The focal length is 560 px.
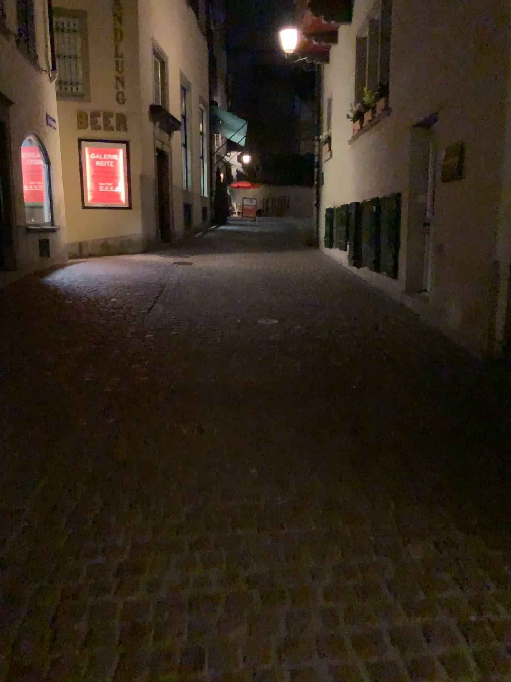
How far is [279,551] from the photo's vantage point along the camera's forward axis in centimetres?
207

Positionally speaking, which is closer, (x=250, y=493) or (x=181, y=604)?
(x=181, y=604)

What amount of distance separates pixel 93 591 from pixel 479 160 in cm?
402

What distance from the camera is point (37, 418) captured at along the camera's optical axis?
333cm

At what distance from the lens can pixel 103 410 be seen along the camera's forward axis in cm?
349

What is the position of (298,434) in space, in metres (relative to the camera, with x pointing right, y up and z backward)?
(0.24, -0.55, -3.10)

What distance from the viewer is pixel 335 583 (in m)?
1.89

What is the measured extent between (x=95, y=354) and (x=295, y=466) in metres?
2.45

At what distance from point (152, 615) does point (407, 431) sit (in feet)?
5.84

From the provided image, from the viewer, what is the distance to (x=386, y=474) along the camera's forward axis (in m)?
2.63

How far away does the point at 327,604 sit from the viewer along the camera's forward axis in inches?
70.7

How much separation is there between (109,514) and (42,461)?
664mm

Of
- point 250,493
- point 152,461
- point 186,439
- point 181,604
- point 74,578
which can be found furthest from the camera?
point 186,439

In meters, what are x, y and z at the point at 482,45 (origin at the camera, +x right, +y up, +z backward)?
(1.67, 2.11, -4.13)

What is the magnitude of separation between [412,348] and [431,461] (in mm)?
1964

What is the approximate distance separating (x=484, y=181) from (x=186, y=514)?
3.46m

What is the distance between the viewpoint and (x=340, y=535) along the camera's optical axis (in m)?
2.16

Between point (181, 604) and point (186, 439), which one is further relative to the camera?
point (186, 439)

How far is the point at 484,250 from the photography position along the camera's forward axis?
445 cm

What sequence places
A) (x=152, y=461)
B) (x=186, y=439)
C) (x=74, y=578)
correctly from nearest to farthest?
(x=74, y=578)
(x=152, y=461)
(x=186, y=439)

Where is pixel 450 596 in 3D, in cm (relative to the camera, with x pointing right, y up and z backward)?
(63, -85, -181)

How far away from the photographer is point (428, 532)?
2.16m
